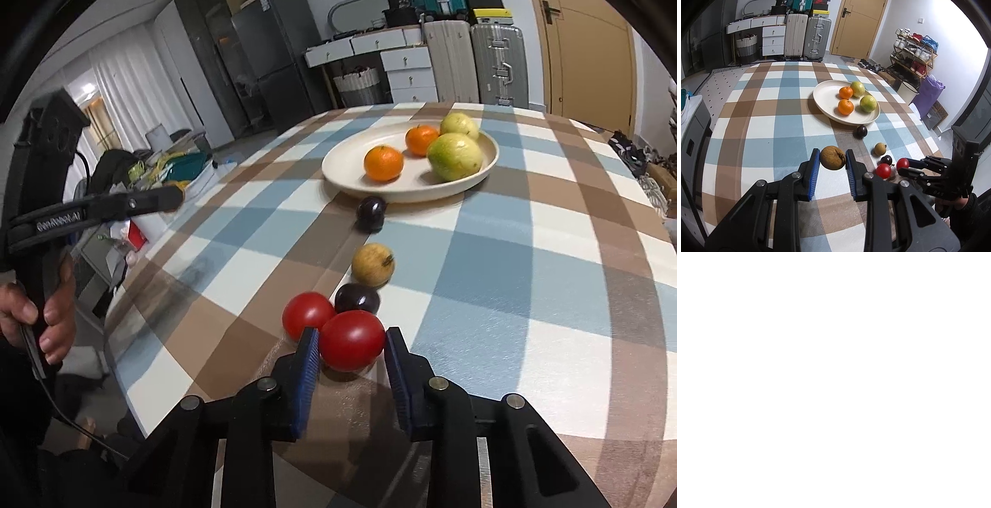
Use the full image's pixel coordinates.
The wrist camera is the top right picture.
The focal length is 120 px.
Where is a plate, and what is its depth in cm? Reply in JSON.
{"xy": [824, 97], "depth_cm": 34.2}
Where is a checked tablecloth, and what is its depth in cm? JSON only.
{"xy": [758, 126], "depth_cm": 23.1}
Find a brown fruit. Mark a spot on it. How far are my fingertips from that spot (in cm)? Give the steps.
Where the fingertips would meet: pixel (832, 152), depth ≈ 13.1 cm
Brown fruit: pixel (833, 158), depth ≈ 11.1 cm
Ahead = object depth - fingertip depth = 11.1 - 13.1 = -2.0 cm
Right of the fingertips ≈ 0.0 cm
Down from the fingertips ≈ 0.0 cm
Total distance = sqrt(ahead^2 + right^2 + down^2) = sqrt((-2.0)^2 + 0.0^2 + 0.0^2) = 2.0 cm
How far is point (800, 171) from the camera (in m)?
0.087
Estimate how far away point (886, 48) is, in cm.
190.2
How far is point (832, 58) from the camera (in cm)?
197.3
